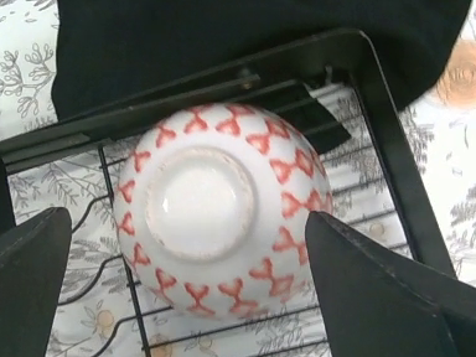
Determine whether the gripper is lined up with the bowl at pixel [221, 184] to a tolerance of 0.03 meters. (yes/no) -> no
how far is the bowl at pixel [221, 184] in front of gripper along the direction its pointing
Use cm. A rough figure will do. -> I'd say 5 centimeters.
